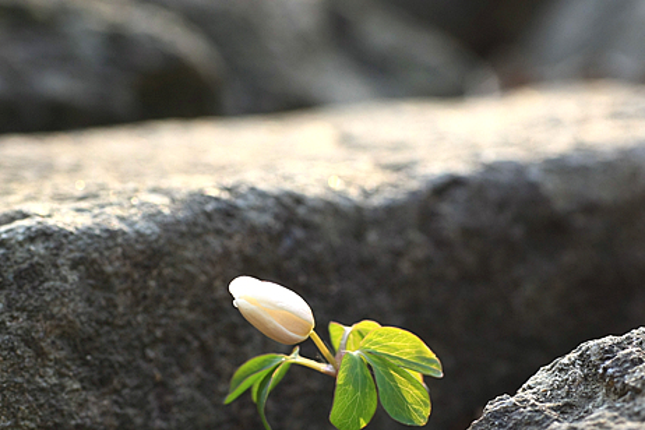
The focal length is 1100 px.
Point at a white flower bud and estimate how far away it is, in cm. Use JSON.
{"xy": [272, 309], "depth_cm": 19.0}
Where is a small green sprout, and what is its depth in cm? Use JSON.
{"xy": [345, 363], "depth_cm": 19.2}
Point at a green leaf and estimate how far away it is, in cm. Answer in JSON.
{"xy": [402, 351], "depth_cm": 19.4}
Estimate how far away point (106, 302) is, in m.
0.205
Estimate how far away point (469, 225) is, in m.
0.254
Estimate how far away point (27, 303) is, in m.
0.198
